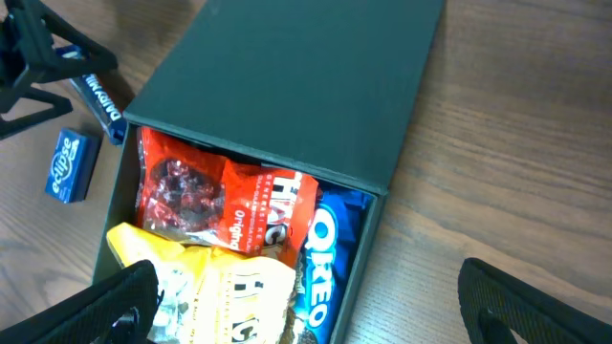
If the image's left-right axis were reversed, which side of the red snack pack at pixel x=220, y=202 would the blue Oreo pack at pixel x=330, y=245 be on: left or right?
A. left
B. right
A
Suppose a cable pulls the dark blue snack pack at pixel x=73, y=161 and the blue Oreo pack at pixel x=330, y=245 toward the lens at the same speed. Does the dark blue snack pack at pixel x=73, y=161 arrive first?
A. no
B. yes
A
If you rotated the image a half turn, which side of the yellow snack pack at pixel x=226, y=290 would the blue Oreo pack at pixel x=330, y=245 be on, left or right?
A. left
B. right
A
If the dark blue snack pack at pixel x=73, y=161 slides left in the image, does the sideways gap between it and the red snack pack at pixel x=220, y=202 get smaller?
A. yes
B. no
B
